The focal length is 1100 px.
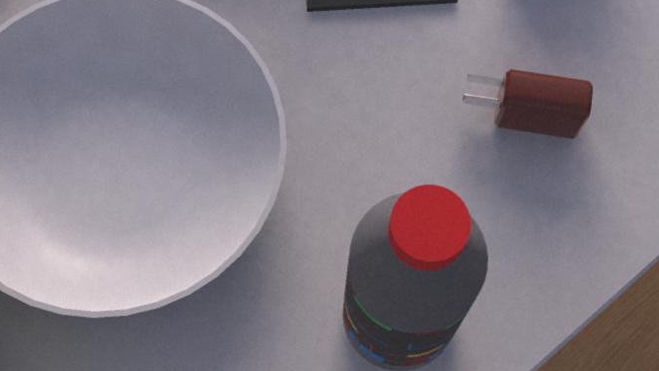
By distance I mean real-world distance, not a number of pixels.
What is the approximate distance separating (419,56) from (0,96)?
224mm

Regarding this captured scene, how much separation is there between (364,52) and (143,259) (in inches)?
6.51

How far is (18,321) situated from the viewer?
552 millimetres

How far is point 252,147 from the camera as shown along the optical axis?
565 millimetres

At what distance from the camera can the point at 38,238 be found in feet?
1.829

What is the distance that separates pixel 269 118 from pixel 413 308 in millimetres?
160

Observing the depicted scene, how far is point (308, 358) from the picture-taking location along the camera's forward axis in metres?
0.548

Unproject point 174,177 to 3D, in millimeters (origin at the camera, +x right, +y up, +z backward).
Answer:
(-81, 4, -574)

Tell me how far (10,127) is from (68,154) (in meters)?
0.033

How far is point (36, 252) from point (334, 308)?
153 mm

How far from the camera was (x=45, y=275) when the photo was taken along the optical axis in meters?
0.541

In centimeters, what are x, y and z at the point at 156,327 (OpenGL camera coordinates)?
(-8.7, -7.1, -55.2)

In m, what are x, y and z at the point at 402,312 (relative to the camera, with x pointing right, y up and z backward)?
(0.029, -0.051, -0.439)

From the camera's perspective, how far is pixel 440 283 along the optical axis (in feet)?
1.399

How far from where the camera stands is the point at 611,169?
1.913ft

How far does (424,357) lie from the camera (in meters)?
0.519

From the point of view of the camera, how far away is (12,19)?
56.4 centimetres
